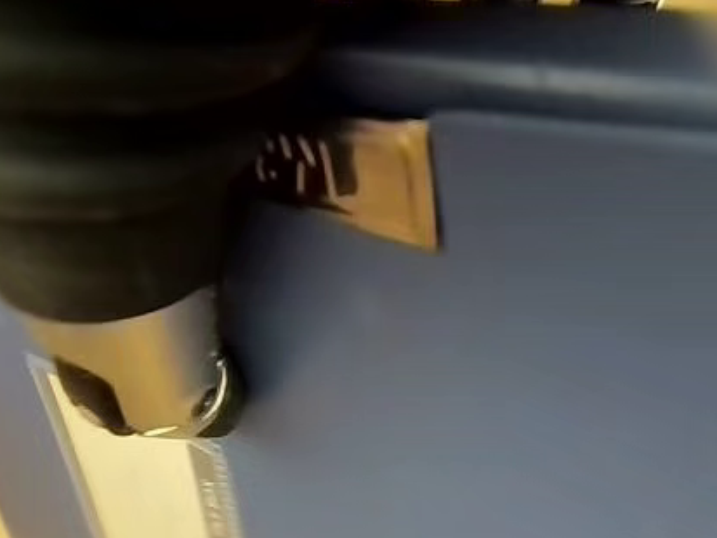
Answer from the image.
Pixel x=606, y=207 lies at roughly 6.1 cm from the camera.
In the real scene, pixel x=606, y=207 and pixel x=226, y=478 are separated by 9.3 cm, point to point.
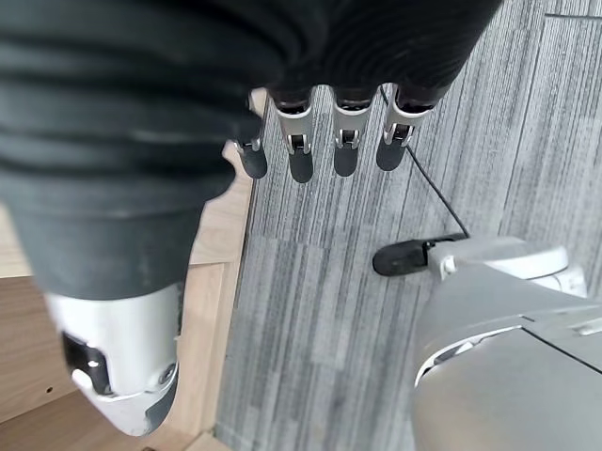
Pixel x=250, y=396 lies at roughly 72.1 cm from the camera.
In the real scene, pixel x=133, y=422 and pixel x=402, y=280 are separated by 59.9 cm, point to point.
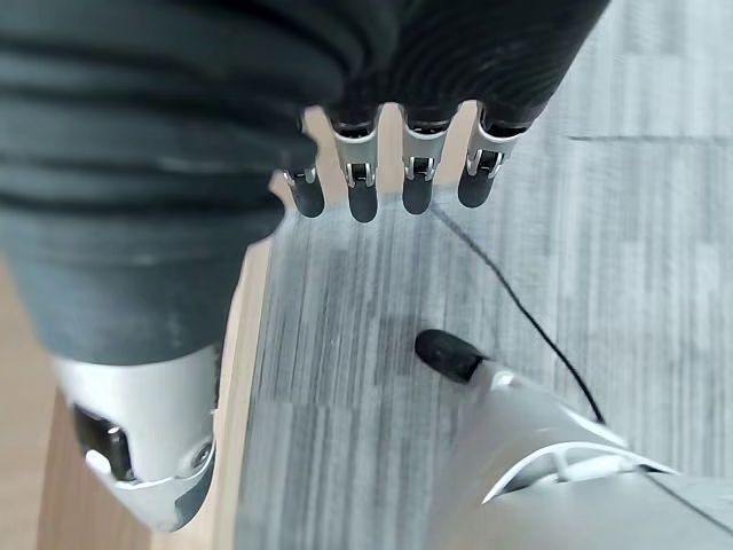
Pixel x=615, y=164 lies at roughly 59.0 cm from the camera.
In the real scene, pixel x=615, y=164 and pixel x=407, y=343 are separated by 44.9 cm, point to point.
